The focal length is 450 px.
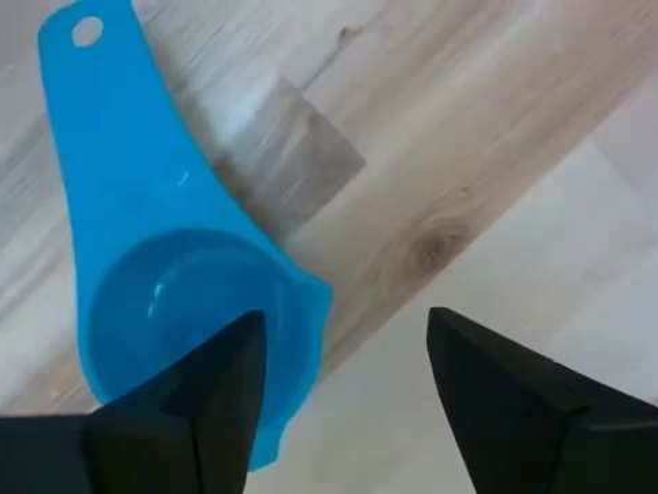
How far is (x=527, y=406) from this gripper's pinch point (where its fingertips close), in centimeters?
5.0

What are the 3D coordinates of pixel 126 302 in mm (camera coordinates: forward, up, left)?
(135, -17, 63)

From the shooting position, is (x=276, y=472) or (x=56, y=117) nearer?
(x=56, y=117)

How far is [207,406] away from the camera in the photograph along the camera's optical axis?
0.199 ft

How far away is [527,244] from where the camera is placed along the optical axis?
6.04 inches

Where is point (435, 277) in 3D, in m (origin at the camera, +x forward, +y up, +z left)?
(0.153, -0.011, -0.036)

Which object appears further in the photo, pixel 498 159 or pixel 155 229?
pixel 498 159

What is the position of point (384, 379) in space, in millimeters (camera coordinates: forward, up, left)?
(156, -46, -19)

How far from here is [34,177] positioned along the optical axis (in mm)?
145

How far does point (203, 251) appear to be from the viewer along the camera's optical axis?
142mm

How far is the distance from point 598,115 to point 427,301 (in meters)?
0.083

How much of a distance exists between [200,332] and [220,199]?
0.163 feet

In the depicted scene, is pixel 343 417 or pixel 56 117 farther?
pixel 343 417

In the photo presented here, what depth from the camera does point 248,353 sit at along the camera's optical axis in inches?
3.24

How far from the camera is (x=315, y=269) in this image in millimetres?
151

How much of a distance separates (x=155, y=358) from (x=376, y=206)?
0.291 feet

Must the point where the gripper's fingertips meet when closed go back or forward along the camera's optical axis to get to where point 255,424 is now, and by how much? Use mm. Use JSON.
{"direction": "back", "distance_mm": 20}

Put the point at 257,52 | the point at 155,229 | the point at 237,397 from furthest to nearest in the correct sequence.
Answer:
the point at 257,52, the point at 155,229, the point at 237,397

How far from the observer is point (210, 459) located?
6.3 cm

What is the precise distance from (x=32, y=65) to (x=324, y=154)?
0.331 ft

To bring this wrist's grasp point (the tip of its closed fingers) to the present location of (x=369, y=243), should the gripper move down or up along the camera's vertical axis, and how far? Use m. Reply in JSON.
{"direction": "up", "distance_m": 0.021}

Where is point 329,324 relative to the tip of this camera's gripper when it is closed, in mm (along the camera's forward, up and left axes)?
(44, -6, 4)

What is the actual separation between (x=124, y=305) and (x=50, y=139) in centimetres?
6.3

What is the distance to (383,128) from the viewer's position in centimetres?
14.8

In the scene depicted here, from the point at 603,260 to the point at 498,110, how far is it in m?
0.063

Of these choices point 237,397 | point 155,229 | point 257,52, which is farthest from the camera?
point 257,52

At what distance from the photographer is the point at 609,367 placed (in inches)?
6.26
